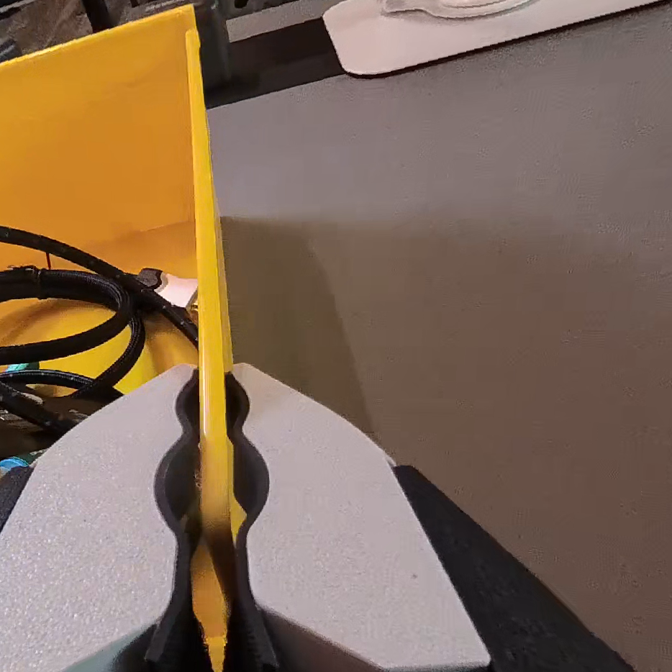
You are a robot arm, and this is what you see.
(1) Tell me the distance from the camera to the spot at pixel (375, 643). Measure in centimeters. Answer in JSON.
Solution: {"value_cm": 6.5}
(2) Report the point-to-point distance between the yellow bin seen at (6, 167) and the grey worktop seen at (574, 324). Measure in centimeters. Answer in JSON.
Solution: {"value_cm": 28.9}
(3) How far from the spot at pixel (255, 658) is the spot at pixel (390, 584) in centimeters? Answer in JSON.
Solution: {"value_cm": 2.0}
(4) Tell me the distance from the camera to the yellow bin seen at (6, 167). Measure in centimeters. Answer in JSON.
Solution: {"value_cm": 30.1}
